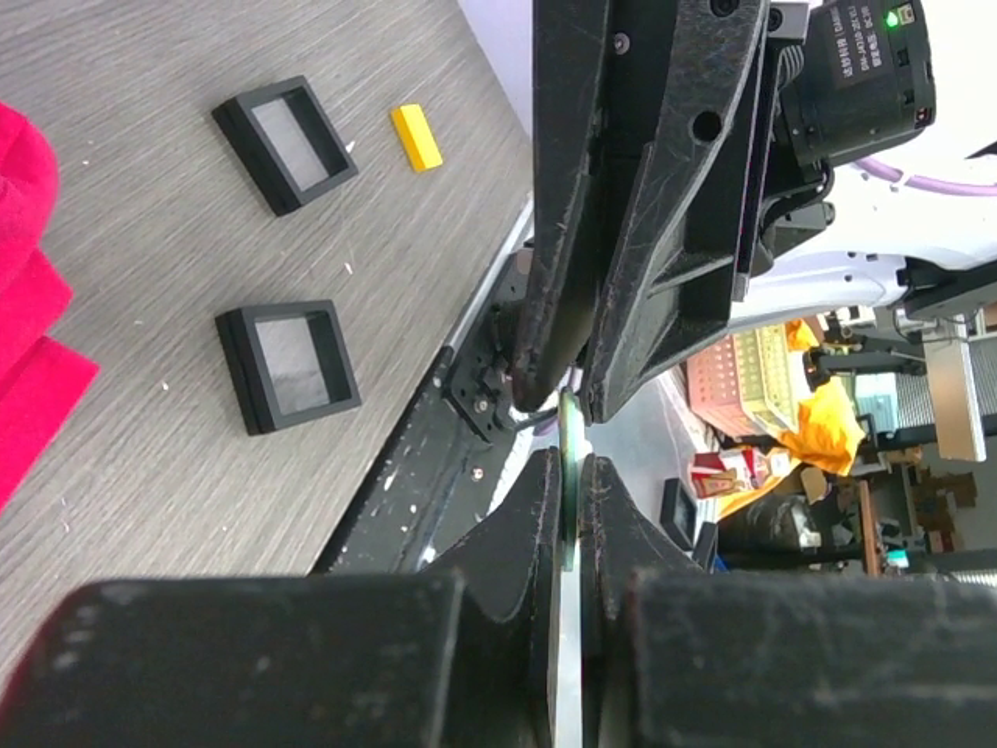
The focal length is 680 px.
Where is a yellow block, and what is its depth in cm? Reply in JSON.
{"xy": [410, 120], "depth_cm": 54.0}
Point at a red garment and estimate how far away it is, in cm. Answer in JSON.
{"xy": [2, 381], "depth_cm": 26.8}
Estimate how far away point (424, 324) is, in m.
0.523
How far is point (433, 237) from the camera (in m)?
0.557
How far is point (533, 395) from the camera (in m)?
0.160
